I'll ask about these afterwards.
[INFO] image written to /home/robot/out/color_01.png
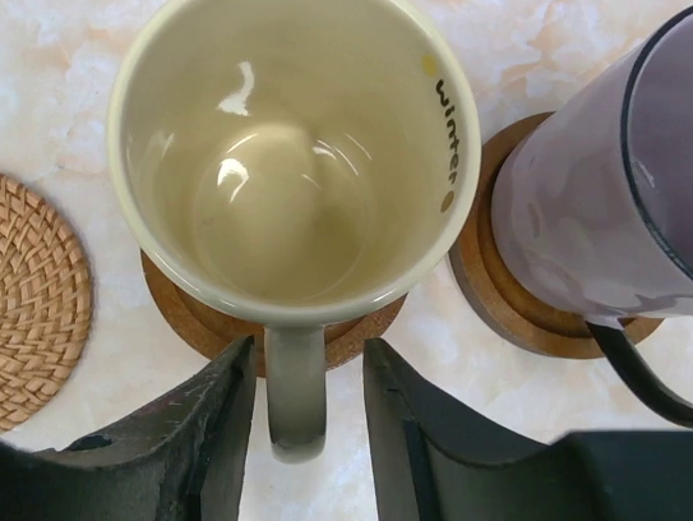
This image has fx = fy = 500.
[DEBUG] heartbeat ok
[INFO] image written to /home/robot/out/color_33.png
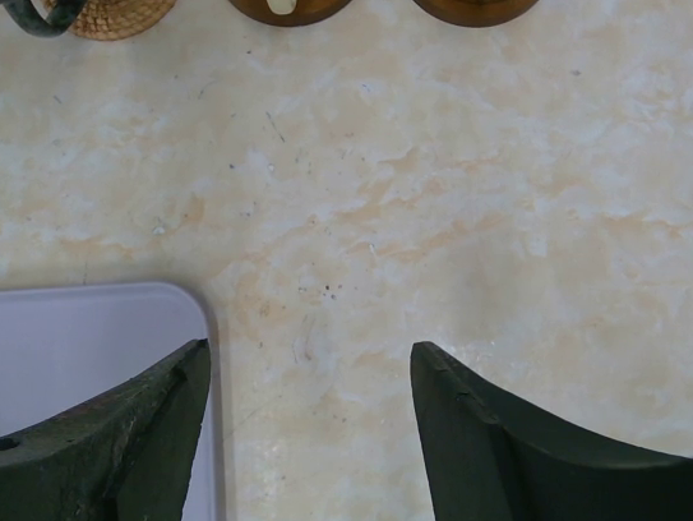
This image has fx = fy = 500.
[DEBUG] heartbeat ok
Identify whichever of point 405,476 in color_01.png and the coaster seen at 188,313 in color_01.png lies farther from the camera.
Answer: the coaster seen at 188,313 in color_01.png
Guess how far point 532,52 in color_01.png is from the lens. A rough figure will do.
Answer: ~24 cm
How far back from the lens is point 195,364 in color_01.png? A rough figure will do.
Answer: ~19 cm
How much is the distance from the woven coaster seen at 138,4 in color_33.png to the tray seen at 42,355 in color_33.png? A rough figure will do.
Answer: ~25 cm
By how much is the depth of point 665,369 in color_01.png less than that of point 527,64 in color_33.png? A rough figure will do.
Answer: 11 cm
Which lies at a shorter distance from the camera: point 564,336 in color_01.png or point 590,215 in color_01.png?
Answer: point 590,215 in color_01.png
